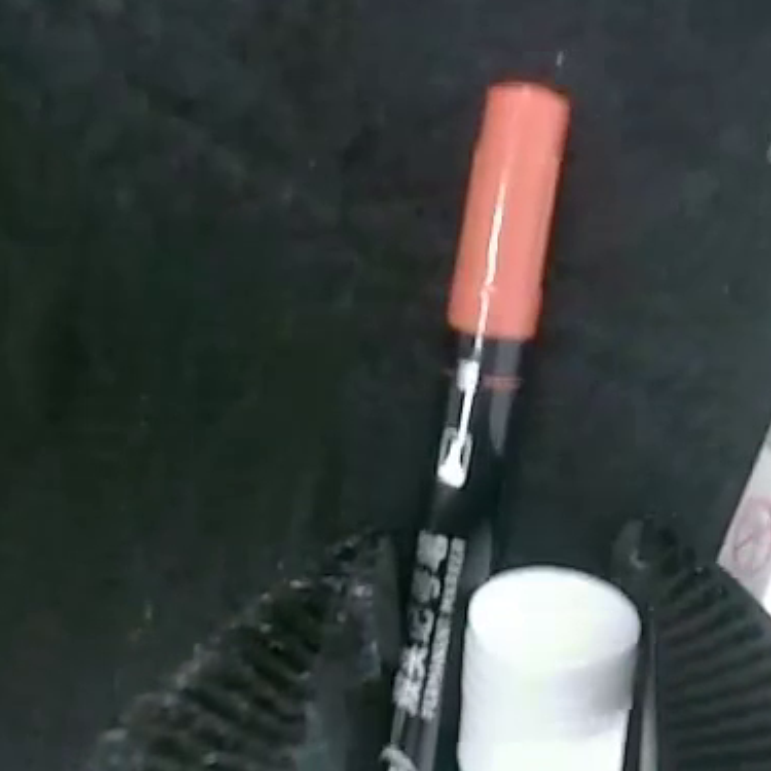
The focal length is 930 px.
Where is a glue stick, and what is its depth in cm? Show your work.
Position in the image: (552, 632)
Endpoints: (458, 750), (622, 760)
Apparent span = √((622 - 458)² + (760 - 750)²) = 164 px
True span ≈ 1.9 cm
Depth = focal length · true span / apparent span = 930 · 1.9 / 164 = 10.8 cm
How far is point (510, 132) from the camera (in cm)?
10.1
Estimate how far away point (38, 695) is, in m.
0.126
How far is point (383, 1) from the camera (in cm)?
10.1
